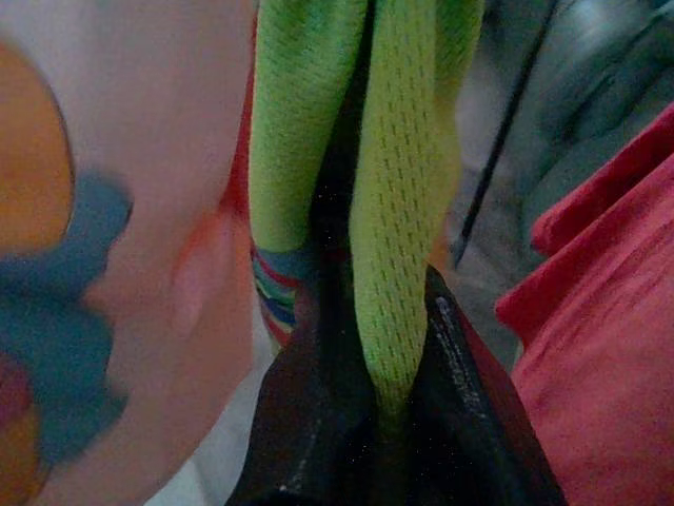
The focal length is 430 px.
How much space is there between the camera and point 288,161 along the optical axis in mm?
68

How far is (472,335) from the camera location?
0.065 m

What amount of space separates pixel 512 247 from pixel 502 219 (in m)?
0.065

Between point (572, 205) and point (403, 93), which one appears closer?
point (403, 93)

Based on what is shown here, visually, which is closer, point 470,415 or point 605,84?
point 470,415

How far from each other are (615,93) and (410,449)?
0.723 meters

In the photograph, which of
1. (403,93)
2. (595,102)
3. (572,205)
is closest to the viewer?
(403,93)

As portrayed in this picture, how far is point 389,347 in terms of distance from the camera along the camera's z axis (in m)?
0.060

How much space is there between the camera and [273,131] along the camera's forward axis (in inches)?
2.59

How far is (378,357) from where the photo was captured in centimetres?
6.0

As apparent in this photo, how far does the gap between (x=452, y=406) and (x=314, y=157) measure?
4.2 cm

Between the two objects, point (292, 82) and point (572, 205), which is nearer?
point (292, 82)

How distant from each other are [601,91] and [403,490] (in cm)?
73.5

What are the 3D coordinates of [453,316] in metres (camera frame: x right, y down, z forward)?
(0.017, 0.011, 0.065)

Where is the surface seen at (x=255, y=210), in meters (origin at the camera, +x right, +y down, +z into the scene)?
(-0.015, -0.007, 0.080)

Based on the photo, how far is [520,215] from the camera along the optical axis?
0.912m

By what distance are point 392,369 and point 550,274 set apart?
0.445 meters

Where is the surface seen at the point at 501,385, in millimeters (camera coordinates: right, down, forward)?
(23, 20, 61)

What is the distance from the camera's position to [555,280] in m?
0.448

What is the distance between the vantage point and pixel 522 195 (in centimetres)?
91.2

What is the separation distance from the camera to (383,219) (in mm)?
57

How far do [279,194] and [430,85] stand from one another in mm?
31

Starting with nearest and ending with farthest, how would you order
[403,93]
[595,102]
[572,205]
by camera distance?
[403,93]
[572,205]
[595,102]
